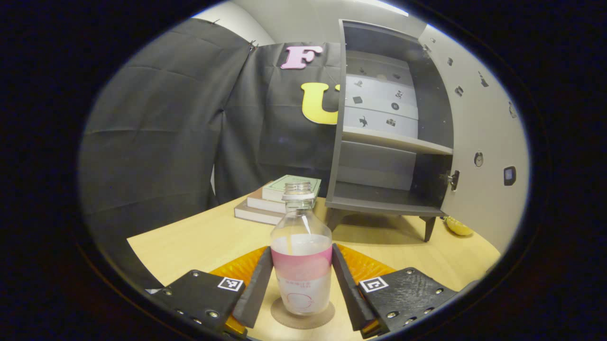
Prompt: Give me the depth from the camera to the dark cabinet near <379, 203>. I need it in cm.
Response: 39.4

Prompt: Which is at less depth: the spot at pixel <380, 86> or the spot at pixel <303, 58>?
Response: spot at pixel <380, 86>

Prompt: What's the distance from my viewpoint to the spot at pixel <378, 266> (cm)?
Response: 8.4

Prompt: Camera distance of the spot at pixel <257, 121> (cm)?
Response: 88.9

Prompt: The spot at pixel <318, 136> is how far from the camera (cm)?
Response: 83.6

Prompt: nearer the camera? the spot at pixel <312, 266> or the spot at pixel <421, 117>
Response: spot at pixel <312, 266>

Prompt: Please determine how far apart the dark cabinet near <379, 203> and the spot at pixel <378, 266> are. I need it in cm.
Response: 35.3

